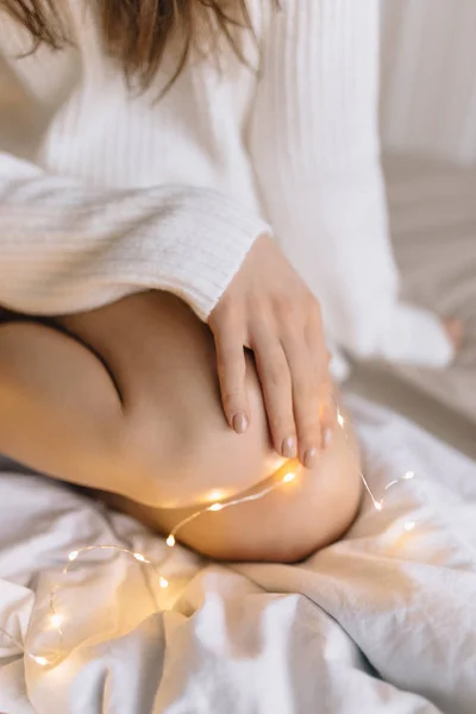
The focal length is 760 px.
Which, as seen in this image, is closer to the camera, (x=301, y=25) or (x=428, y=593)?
(x=428, y=593)

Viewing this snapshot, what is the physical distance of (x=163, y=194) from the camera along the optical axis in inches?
27.9

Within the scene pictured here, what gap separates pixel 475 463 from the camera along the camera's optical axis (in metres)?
0.84

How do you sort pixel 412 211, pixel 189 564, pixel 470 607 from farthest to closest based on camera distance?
pixel 412 211 → pixel 189 564 → pixel 470 607

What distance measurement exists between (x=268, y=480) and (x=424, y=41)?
972mm

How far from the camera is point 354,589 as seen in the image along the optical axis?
23.6 inches

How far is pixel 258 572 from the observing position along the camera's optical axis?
663mm

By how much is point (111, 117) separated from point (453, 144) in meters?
0.79

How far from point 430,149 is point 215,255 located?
909 mm

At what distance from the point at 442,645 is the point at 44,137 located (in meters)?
0.65

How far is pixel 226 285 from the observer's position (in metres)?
0.65

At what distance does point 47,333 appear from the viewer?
0.71 m

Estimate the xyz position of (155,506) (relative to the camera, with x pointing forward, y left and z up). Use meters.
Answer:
(0.69, 0.08, -0.14)

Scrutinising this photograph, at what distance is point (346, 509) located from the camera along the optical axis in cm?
71

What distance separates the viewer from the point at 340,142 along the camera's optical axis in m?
0.89

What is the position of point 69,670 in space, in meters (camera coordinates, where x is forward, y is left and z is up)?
(0.57, 0.13, -0.23)

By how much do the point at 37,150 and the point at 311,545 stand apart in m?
0.53

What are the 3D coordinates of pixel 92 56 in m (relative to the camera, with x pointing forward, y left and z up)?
(0.81, 0.16, 0.32)

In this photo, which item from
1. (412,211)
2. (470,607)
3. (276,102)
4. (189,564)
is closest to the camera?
(470,607)

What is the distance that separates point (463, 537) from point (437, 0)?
3.26ft

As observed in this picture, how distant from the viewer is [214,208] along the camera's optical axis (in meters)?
0.69

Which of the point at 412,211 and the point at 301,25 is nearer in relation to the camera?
the point at 301,25

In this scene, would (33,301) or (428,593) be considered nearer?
(428,593)
